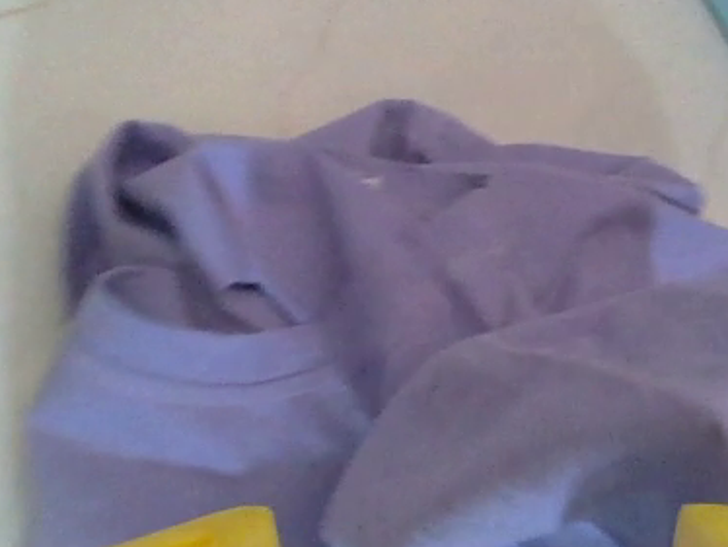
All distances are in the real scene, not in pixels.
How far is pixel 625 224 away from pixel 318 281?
0.146m

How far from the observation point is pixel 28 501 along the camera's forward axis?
26.4 cm

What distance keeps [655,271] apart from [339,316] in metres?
0.153

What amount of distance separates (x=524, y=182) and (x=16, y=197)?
0.194m

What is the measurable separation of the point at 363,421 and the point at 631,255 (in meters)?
0.146

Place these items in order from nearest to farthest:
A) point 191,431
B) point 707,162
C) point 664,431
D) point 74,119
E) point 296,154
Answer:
point 664,431, point 191,431, point 296,154, point 74,119, point 707,162

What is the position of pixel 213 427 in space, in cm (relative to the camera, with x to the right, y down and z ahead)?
(-4.5, 4.6, 23.9)

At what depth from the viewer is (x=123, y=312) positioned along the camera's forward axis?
231 mm

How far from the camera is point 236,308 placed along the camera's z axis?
25.2 cm

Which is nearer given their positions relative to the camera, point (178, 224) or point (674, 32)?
point (178, 224)

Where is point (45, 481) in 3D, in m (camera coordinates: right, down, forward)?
(-0.092, 0.061, 0.237)

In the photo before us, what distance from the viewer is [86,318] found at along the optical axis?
231 millimetres

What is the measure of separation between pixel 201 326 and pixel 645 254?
19.2 centimetres

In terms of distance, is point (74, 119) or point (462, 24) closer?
point (74, 119)

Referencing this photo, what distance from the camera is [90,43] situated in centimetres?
33.0

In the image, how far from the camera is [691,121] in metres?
0.477

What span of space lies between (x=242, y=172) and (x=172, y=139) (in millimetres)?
32

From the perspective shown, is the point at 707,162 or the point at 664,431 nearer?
the point at 664,431

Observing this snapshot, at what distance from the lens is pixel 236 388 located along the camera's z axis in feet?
0.795

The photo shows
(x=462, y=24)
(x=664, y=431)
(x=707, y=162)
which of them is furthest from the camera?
(x=707, y=162)

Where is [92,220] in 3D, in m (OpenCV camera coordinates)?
(-0.091, -0.018, 0.271)

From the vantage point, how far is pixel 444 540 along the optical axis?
0.178 metres

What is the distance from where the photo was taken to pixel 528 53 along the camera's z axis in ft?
1.430
